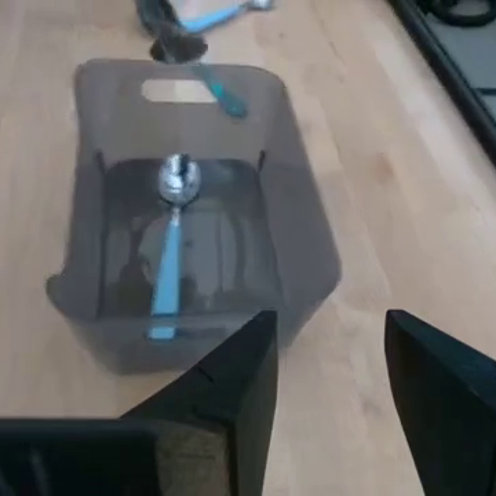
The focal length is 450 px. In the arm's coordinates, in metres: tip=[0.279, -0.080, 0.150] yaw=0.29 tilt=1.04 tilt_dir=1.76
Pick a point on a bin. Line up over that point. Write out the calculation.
Bin: at (194, 207)
Spot straight below the gripper: (255, 477)
Offset right in the picture ≈ -0.056 m
Offset up in the picture ≈ 0.182 m
Picture right, in the arm's axes = (cos(yaw), sin(yaw)) = (cos(0.29), sin(0.29)) = (0.958, 0.286)
Picture up, in the arm's axes = (-sin(yaw), cos(yaw)) = (-0.286, 0.958)
Move = offset right × picture right + offset up × picture up = -0.056 × (0.958, 0.286) + 0.182 × (-0.286, 0.958) = (-0.106, 0.158) m
Goal = tip + move = (0.279, -0.080) + (-0.106, 0.158) = (0.173, 0.078) m
Distance to move = √((-0.106)² + 0.158²) = 0.190 m
Lined up before moving (within 0.02 m)? 0.190 ≥ 0.02, so no
